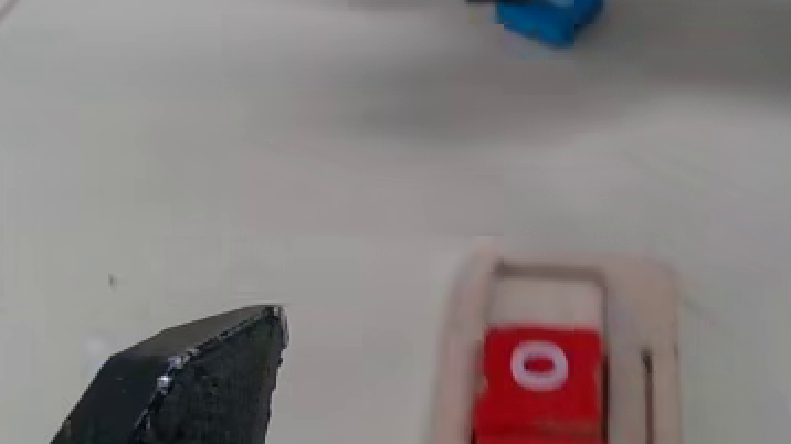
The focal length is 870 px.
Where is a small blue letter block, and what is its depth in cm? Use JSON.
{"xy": [549, 12], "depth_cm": 30.5}
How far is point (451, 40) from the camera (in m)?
0.311
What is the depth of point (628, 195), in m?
0.268
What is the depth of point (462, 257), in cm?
25.2
